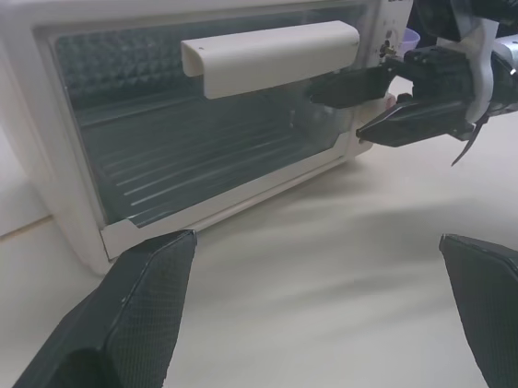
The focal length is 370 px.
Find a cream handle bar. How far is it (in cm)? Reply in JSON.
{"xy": [272, 55], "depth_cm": 20.4}
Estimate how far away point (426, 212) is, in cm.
34.6
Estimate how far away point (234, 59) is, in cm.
19.3
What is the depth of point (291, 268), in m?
0.28
